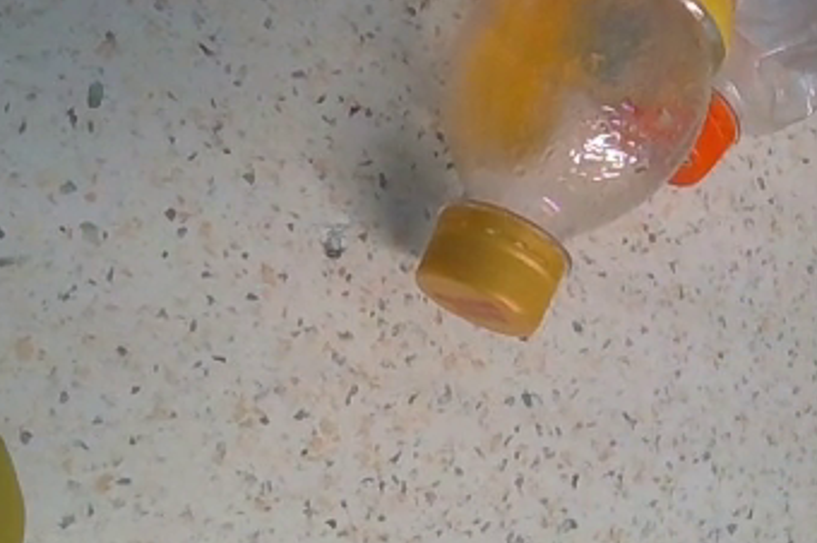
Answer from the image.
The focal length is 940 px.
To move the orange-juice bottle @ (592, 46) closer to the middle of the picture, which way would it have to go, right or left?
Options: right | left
left
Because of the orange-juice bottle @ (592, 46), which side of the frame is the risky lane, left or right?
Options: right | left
right
